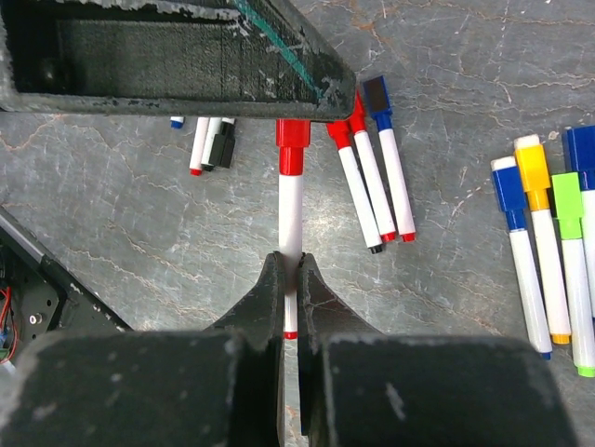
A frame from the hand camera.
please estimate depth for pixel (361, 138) Roughly 231 millimetres
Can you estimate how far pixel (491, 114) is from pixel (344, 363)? Roughly 224 millimetres
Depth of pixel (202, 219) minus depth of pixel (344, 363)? Roughly 254 millimetres
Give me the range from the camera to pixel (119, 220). Roughly 320 millimetres
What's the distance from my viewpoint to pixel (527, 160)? Roughly 195 millimetres
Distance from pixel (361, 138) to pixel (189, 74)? Roughly 156 millimetres
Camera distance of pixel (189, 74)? Roughly 91 millimetres
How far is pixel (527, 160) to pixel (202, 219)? Roughly 222 millimetres
